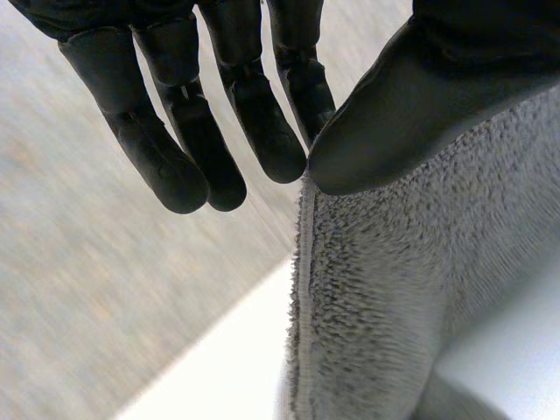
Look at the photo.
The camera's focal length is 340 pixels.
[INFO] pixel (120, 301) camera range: 0.546 m.
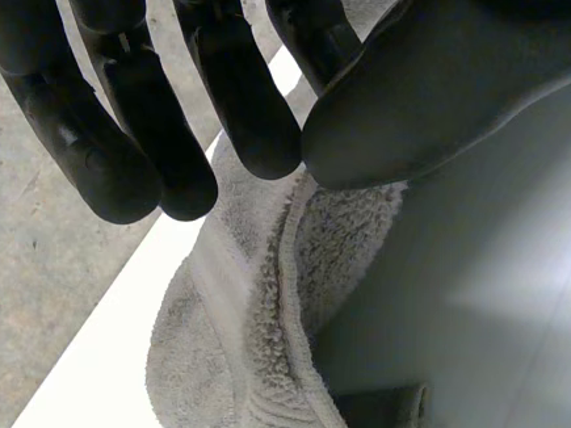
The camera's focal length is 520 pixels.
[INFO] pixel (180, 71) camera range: 0.667 m.
